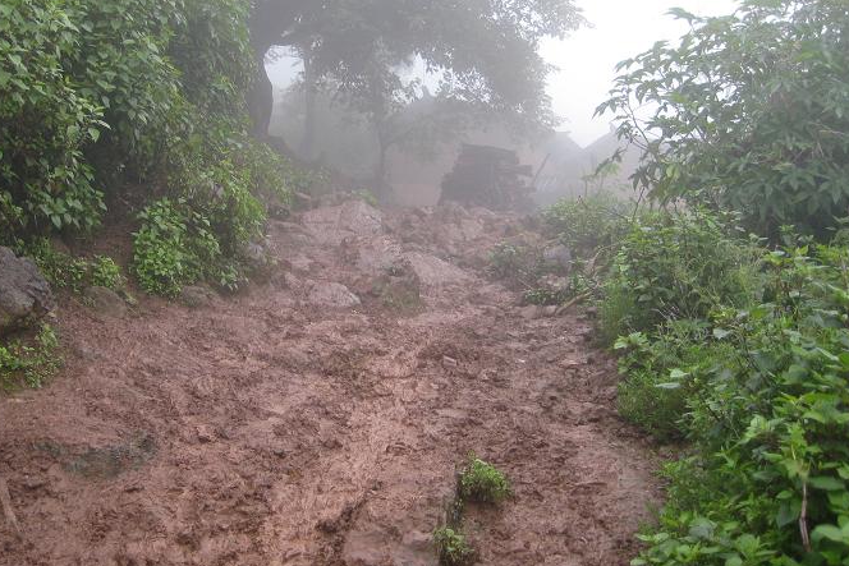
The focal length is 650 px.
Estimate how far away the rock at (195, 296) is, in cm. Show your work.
Endpoints: (178, 295), (217, 298)
Physical span: about 37.7 cm
Span in the image = sqrt((217 - 178)^2 + (298 - 295)^2) = 39 px
Depth = focal length * physical span / span in the image = 650 * 37.7 / 39 = 628.3 cm
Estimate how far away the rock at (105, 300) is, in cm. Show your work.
Endpoints: (85, 302), (125, 302)
Physical span: about 33.3 cm
Span in the image = 125 - 85 = 40 px
Depth = focal length * physical span / span in the image = 650 * 33.3 / 40 = 541.1 cm
